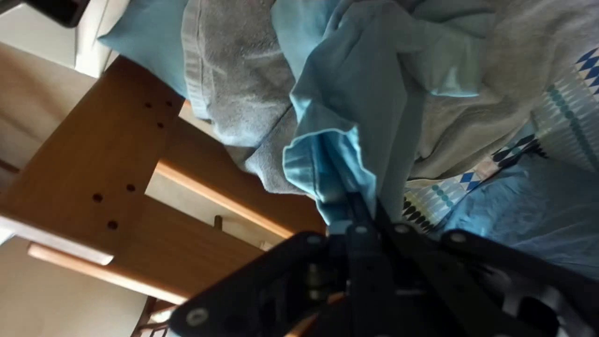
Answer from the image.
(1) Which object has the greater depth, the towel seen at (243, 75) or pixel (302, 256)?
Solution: I'd go with the towel seen at (243, 75).
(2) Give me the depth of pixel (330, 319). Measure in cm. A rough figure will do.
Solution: It's 9cm away.
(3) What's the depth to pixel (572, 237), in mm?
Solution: Maybe 828mm.
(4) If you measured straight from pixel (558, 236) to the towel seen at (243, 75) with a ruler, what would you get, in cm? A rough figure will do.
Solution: My estimate is 85cm.
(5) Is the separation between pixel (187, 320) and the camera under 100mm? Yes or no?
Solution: yes
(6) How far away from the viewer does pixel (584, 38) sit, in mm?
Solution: 572mm, roughly.
